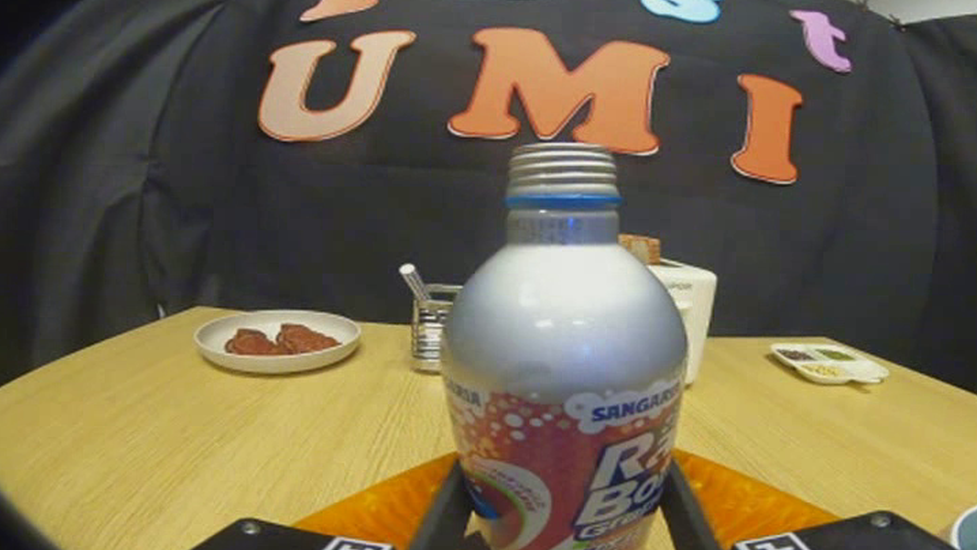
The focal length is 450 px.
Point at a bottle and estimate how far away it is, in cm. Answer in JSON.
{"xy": [568, 330], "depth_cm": 9.4}
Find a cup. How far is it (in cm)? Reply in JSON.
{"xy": [427, 336], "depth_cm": 45.0}
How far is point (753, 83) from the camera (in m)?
0.662
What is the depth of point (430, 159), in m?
0.672
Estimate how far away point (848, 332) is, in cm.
73.7
